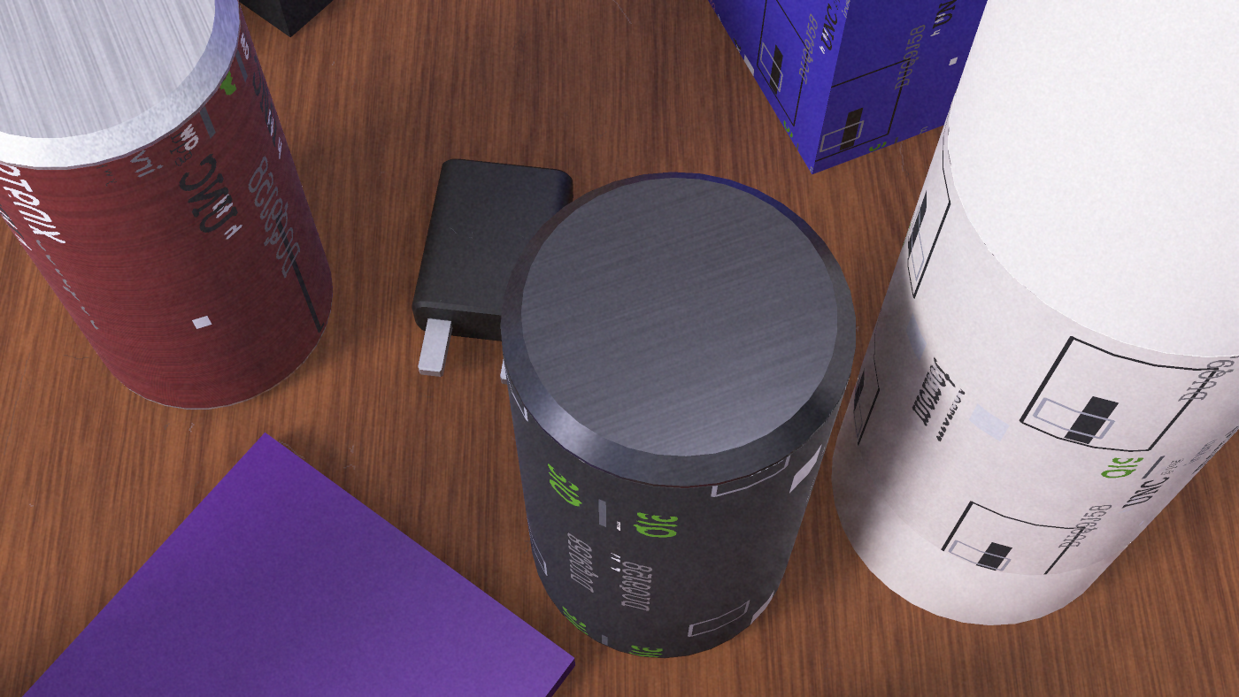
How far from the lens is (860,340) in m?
0.402

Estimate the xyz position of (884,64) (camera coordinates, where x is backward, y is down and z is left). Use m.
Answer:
(-0.390, -0.076, -0.071)

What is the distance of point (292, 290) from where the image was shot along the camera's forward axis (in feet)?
1.206

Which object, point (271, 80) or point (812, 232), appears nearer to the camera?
point (812, 232)

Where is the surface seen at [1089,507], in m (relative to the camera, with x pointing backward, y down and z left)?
(-0.292, 0.032, -0.094)

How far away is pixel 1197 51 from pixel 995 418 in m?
0.099

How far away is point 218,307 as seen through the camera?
346 millimetres

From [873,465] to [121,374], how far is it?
0.194m

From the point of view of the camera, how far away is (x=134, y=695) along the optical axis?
1.148ft

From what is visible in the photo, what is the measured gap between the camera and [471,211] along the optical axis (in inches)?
15.75

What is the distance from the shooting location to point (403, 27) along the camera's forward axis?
0.451m

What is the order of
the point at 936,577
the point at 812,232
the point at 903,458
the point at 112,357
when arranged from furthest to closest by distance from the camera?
the point at 112,357
the point at 936,577
the point at 903,458
the point at 812,232

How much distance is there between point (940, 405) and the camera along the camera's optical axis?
287 mm

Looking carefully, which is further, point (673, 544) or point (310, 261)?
point (310, 261)

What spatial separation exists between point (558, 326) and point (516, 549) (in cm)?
12.3

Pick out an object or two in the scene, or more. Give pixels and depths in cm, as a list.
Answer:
- can [672, 402]: 25.9 cm

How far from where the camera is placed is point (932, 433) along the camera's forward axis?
0.975 feet

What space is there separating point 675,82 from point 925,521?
6.83 inches
